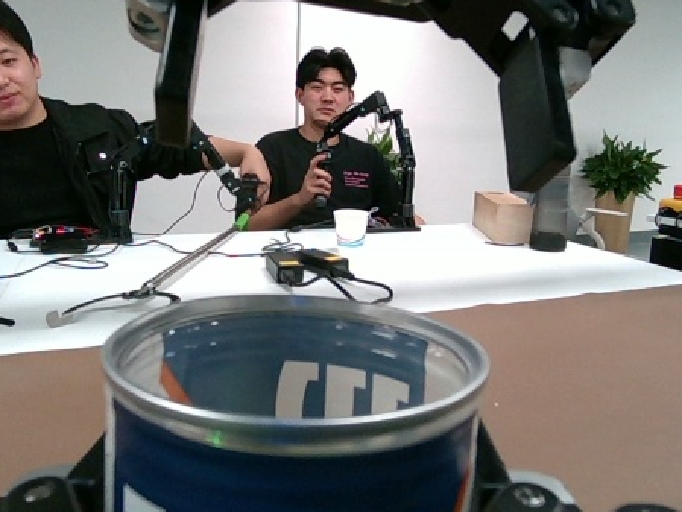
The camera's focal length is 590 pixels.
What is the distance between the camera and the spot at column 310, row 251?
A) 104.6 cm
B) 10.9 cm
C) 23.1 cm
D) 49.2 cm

A

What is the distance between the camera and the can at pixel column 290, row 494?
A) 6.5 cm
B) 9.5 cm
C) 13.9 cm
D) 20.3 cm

B

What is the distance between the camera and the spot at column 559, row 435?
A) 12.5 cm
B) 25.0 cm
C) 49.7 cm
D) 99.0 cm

C

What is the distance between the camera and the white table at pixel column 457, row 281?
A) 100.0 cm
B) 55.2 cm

A

